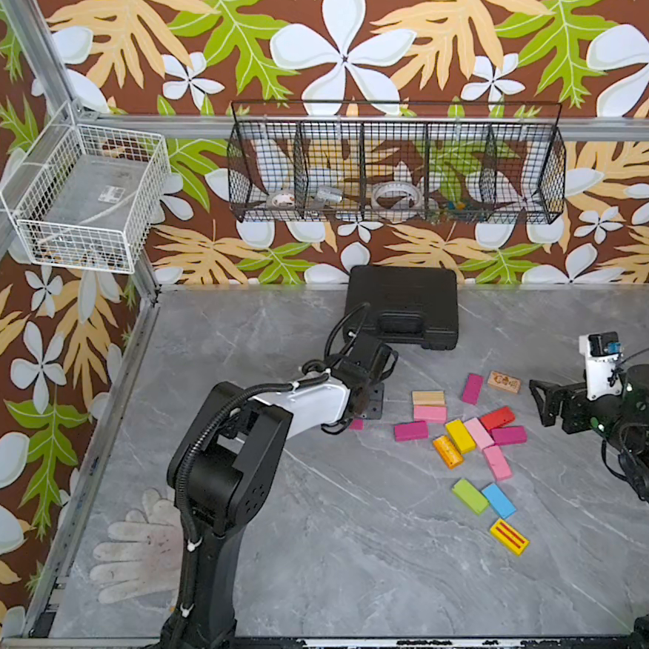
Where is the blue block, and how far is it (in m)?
(501, 503), 0.914 m
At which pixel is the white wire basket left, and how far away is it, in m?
(83, 195), 0.857 m
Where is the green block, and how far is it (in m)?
(464, 490), 0.920 m
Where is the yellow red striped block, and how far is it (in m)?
(513, 539), 0.863 m
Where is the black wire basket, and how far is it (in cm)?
(301, 162), 98.8 cm
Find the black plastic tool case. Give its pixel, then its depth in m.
(385, 305), 1.139 m
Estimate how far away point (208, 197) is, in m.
1.082
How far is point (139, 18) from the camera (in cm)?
82.7
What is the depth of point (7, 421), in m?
0.799
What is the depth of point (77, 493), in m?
0.975
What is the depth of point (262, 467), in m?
0.548
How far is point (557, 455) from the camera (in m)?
0.979
